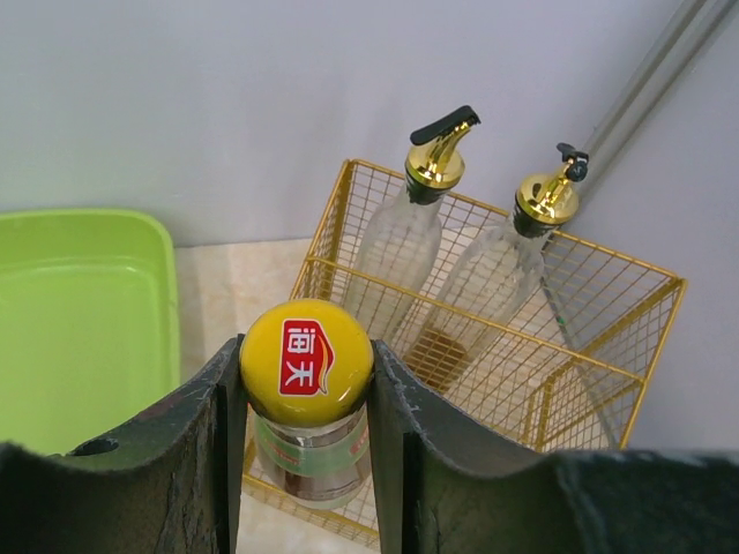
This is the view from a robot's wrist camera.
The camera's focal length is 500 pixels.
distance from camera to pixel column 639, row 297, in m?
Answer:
0.563
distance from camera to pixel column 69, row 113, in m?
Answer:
0.419
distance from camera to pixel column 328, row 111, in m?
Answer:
0.480
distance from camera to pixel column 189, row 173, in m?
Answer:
0.506
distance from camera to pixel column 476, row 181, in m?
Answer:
0.613
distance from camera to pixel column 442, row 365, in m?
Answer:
0.470
